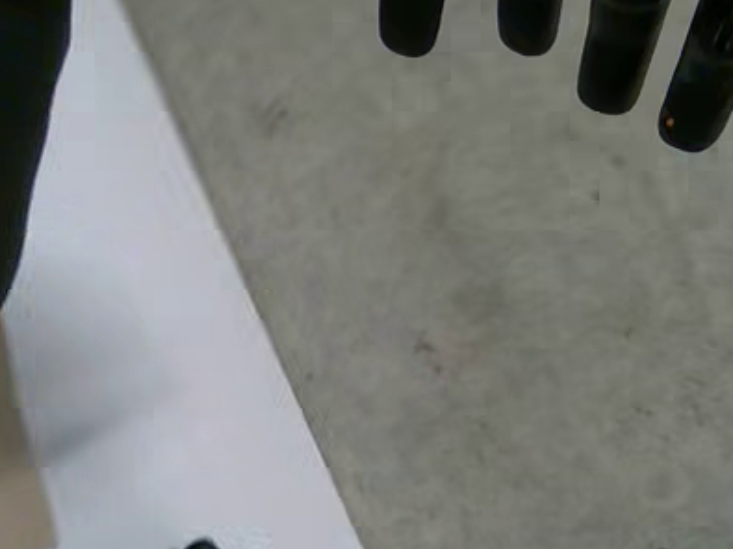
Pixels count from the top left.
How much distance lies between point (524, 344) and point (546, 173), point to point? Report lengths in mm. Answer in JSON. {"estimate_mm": 123}
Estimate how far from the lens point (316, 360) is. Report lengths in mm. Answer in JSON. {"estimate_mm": 559}
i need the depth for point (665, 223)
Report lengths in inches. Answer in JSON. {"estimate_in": 20.0}
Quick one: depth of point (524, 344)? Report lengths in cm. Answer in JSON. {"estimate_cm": 53.1}
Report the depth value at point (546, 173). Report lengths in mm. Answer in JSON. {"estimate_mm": 518}
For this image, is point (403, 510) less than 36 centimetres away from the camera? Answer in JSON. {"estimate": false}
